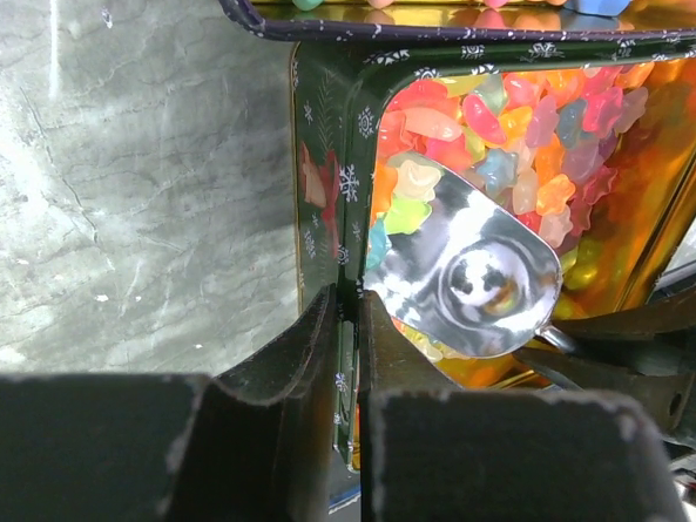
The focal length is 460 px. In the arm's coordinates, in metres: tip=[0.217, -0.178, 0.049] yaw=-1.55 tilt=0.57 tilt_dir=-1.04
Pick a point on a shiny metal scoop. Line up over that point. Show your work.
Shiny metal scoop: pixel (472, 280)
Where the gripper would land: (313, 246)
Error right in the image ~ 0.054 m
Error up in the image ~ -0.016 m
Image right, in the arm's axes = (cos(yaw), sin(yaw)) = (cos(-1.55), sin(-1.55)) = (0.021, -1.000)
Image up, in the arm's axes = (-sin(yaw), cos(yaw)) = (1.000, 0.021)
Move = error right * image right + error up * image up = 0.054 * (0.021, -1.000) + (-0.016) * (1.000, 0.021) = (-0.015, -0.054) m
Target = tip + move = (0.217, -0.178) + (-0.015, -0.054) = (0.202, -0.232) m
Length of the move = sqrt((-0.015)**2 + (-0.054)**2) = 0.056 m
Lined up to begin with (within 0.02 m)? 0.056 >= 0.02, so no
